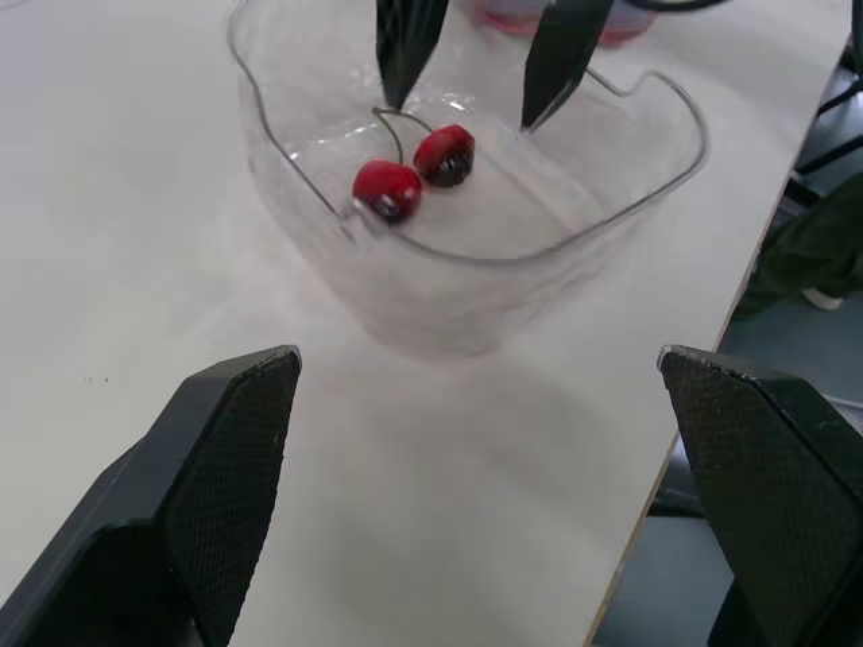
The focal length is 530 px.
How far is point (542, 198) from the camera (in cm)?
26.8
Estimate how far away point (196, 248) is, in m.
0.213
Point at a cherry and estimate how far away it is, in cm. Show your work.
Location: (387, 188)
Edges: (362, 166), (416, 209)
Apparent size = √((416 - 362)² + (209 - 166)²) = 69 px
Real size ≈ 3.0 cm
Distance = focal length · real size / apparent size = 530 · 3.0 / 69 = 23.0 cm
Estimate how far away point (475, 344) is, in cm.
21.3
